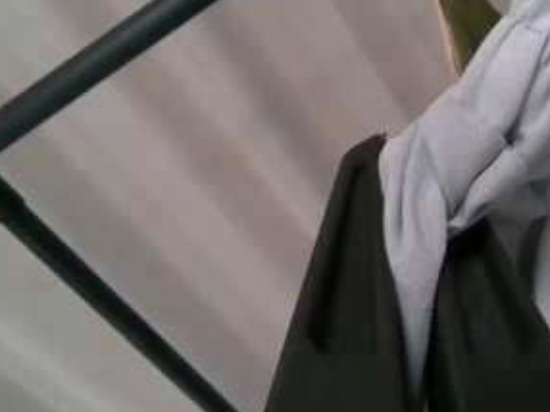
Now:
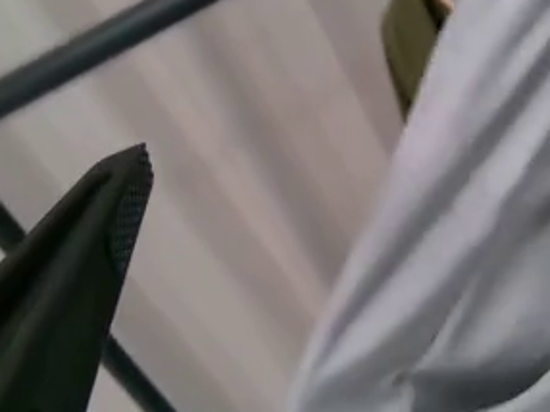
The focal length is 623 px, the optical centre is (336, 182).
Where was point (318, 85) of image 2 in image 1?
[335, 61]
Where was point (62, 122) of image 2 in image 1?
[89, 121]
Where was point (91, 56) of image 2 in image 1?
[106, 62]
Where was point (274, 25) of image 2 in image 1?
[286, 5]
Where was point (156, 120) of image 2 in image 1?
[182, 106]
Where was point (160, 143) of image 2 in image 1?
[189, 129]
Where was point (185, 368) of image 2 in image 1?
[231, 348]
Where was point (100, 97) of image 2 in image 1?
[125, 90]
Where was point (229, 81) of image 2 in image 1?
[247, 66]
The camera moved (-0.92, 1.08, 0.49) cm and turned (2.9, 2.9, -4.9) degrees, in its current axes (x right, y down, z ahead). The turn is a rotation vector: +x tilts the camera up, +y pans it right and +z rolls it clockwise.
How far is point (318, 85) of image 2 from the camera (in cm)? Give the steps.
In image 1: (335, 61)
Lens distortion: small
Corrected for the turn = (335, 61) rotated by (-2.9, -2.9, 4.9) degrees = (313, 92)
Disparity in y = 92 - 85 = 7 px, too small to triangulate
Depth ≈ 112.6 cm
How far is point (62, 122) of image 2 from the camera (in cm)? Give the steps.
In image 1: (89, 121)
Lens distortion: small
Corrected for the turn = (89, 121) rotated by (-2.9, -2.9, 4.9) degrees = (58, 129)
Disparity in y = 129 - 122 = 7 px, too small to triangulate
Depth ≈ 101.9 cm
